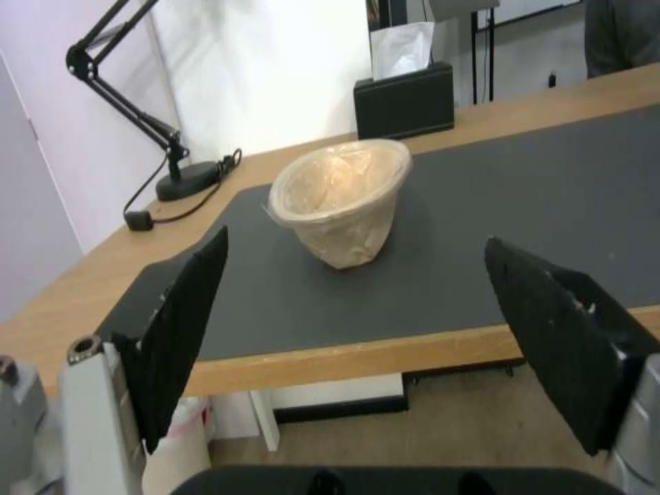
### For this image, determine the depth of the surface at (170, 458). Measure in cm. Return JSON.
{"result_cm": 98.6}

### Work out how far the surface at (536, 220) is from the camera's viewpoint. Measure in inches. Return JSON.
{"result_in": 13.8}

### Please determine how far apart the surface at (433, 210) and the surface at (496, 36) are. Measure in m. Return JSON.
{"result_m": 2.750}

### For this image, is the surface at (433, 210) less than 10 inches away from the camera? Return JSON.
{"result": false}

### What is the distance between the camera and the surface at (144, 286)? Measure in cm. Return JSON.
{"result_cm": 9.3}

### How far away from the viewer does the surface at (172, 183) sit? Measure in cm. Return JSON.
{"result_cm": 72.2}

